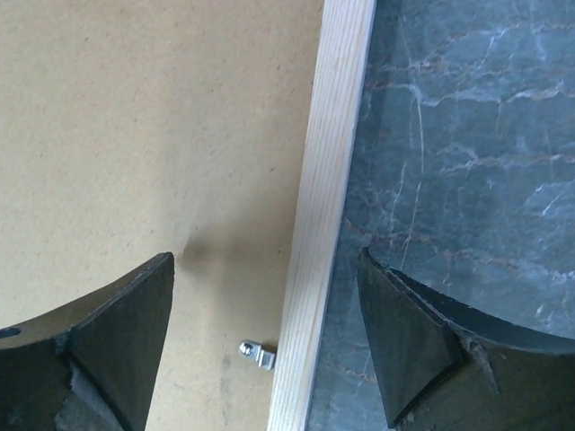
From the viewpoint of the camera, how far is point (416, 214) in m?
0.147

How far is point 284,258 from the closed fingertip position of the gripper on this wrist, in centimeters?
1.4

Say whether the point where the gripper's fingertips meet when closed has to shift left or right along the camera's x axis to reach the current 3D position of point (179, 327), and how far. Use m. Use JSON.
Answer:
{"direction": "left", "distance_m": 0.042}

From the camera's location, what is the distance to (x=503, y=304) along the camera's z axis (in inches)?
5.78

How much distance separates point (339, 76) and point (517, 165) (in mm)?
69

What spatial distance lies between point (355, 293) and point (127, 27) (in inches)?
5.62

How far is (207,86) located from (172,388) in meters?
0.141

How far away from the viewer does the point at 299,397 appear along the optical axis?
0.549 ft

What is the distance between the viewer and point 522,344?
0.065m

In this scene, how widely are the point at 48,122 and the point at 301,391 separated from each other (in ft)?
0.539

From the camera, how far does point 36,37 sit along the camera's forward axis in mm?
164

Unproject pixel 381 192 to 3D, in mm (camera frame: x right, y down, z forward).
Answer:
(35, -9, 148)

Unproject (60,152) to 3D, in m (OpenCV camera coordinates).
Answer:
(-0.104, -0.029, 0.173)

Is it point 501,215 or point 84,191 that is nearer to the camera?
point 501,215

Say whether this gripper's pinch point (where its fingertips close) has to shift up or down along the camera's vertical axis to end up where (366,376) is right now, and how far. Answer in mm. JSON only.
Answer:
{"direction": "down", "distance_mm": 50}

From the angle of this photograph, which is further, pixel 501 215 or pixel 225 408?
pixel 225 408

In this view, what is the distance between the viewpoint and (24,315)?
19.6cm

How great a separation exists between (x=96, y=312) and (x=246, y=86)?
101 millimetres

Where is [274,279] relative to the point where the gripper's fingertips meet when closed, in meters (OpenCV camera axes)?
(0.003, 0.010, 0.014)

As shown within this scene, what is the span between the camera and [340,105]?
143 millimetres

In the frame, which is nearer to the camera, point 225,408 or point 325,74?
point 325,74

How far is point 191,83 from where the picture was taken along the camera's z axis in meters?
0.154

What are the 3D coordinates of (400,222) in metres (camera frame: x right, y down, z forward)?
(0.042, 0.003, 0.149)

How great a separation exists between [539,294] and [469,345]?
0.317 ft

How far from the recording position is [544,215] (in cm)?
13.8
